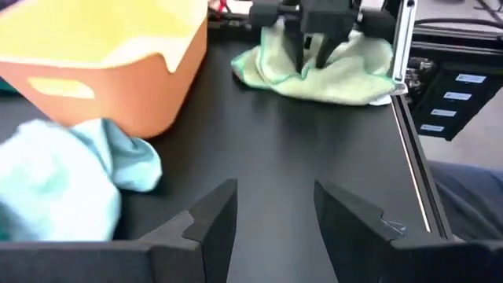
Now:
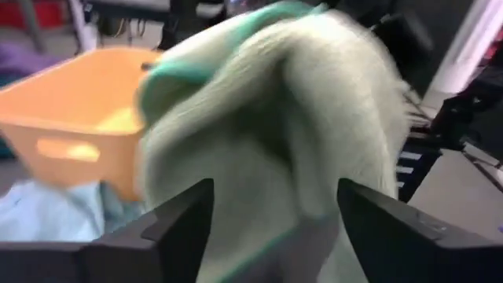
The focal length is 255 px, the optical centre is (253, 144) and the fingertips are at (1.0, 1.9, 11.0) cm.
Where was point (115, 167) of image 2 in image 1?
[115, 101]
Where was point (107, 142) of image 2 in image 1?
[96, 76]
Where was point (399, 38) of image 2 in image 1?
out of view
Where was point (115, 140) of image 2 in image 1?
[104, 73]
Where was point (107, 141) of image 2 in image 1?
[96, 75]
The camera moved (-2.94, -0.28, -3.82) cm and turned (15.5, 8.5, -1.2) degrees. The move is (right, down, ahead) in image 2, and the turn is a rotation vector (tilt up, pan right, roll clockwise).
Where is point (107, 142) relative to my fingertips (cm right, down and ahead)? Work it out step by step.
Match in image 1: (96, 76)
Lens distortion: small
With the camera's turn undone = (96, 76) rotated by (-15.5, -8.5, 1.2) degrees = (47, 139)
Parallax in x = 47 - 107 = -60 px
Pixels from centre = 47 - 253 = -206 px
Depth = (focal length * move right - pixels from centre * move ahead) / parallax = (255 * (-2.94) - (-206) * (-3.82)) / (-60) = (-749.7 - 786.92) / (-60) = -1536.62 / (-60) = 25.6 cm
Right of the camera ≈ -14.8 cm
Down from the camera ≈ -0.2 cm
From the fingertips = (right, down, depth) - fingertips = (-14.8, -0.2, 25.6) - (1.0, 1.9, 11.0) = (-15.8, -2.1, 14.6) cm
Between the fingers? no
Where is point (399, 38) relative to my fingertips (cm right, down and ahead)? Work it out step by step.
Match in image 1: out of view, so can't triangulate
Estimated depth ≈ 19.5 cm
Right of the camera ≈ 11.3 cm
Down from the camera ≈ -8.2 cm
From the fingertips = (right, down, depth) - fingertips = (11.3, -8.2, 19.5) - (1.0, 1.9, 11.0) = (10.3, -10.1, 8.5) cm
Between the fingers? no
